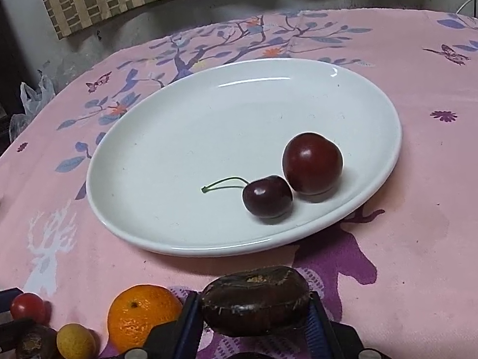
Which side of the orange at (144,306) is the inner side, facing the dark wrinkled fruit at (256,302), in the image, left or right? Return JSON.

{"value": "right"}

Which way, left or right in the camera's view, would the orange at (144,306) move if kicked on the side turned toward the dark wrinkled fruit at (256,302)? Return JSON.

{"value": "left"}

